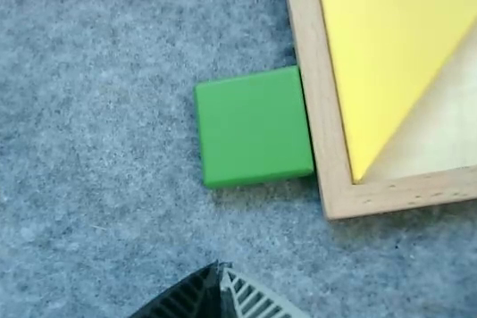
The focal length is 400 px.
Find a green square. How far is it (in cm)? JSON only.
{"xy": [253, 125], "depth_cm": 12.4}
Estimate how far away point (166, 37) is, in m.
0.140
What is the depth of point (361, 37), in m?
0.122
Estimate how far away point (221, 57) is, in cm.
13.7
